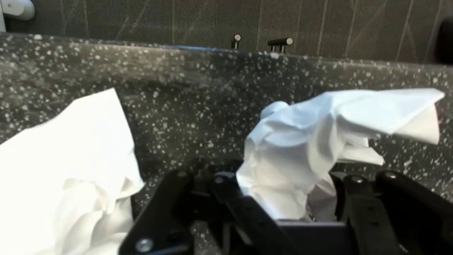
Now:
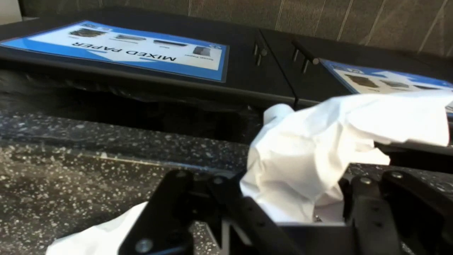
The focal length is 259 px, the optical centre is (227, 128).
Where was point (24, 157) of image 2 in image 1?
out of view
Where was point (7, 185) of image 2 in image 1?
out of view
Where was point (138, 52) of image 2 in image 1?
hidden
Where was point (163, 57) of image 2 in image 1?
hidden
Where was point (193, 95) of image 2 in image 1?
hidden
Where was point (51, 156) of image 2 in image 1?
out of view
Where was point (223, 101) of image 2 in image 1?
hidden
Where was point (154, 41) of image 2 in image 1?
hidden
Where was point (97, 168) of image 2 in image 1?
[31, 53]
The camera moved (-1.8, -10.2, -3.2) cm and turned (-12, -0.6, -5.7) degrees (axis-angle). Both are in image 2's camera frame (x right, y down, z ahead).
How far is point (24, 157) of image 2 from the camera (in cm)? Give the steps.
In image 1: out of view, so can't triangulate
Depth by eye ≈ 15.6 cm
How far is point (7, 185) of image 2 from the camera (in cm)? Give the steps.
In image 1: out of view, so can't triangulate
Depth by eye ≈ 16.7 cm
